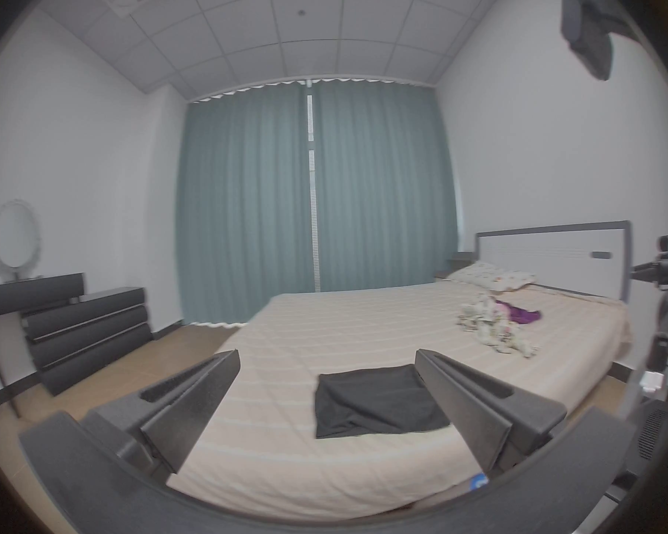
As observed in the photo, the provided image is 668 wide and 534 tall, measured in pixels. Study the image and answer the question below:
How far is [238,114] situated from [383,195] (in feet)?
6.444

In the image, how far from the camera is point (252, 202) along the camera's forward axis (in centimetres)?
185.3

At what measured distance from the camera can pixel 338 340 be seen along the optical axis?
747 mm

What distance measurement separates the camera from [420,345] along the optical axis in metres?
0.646

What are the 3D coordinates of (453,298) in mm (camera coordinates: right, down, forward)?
(804, 213, 1168)

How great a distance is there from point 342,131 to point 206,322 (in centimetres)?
266.9

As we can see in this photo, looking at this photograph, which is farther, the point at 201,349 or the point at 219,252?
the point at 219,252

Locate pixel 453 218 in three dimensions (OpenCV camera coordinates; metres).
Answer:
(1.399, -0.558, 2.008)

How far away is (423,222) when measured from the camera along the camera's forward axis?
199.0 cm

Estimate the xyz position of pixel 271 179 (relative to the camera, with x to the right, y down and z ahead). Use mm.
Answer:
(-651, -912, 1840)

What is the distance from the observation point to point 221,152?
1765 mm

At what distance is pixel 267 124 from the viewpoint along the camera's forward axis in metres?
1.769

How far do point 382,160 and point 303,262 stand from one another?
1.392 metres

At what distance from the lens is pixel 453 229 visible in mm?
2027

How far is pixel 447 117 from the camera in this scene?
1783mm

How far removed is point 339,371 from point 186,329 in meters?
2.149

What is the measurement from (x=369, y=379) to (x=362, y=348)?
202 millimetres

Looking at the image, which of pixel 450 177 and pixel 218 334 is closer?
pixel 218 334

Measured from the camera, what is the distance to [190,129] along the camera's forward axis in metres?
1.692

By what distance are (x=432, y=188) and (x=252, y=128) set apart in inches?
84.75
